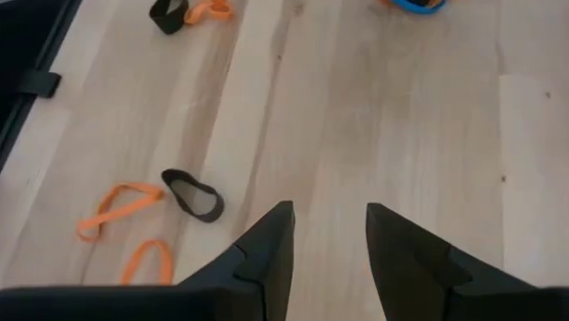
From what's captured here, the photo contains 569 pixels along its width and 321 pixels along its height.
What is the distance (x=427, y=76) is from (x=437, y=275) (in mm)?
254

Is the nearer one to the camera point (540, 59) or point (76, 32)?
point (540, 59)

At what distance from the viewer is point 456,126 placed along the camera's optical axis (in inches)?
10.26

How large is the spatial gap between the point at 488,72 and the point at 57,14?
430 mm

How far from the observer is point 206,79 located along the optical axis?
12.14 inches

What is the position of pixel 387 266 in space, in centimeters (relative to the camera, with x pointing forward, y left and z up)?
(8.5, -2.7, -2.8)

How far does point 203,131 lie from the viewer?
291 mm

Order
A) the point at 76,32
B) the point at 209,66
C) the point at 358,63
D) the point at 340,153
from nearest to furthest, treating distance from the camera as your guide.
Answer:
1. the point at 340,153
2. the point at 358,63
3. the point at 209,66
4. the point at 76,32

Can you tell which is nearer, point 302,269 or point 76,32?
point 302,269

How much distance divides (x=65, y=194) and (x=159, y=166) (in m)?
0.084

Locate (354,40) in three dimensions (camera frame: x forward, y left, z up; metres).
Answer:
(0.301, -0.065, 0.109)

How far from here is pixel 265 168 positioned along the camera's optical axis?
0.272 metres

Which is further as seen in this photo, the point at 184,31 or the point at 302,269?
the point at 184,31

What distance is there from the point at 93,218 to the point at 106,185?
39mm

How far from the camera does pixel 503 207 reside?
0.771ft

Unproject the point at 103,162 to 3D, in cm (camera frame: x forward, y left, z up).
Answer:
(29.5, 15.6, -0.1)

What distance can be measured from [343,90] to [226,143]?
0.110 meters

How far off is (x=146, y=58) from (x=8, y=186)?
0.537ft

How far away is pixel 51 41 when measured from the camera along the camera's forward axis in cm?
34.9

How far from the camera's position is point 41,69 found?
0.337m

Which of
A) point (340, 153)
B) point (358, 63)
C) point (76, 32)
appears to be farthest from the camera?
point (76, 32)

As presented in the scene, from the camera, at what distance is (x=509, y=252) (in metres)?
0.224

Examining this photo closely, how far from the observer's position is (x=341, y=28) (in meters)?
0.308
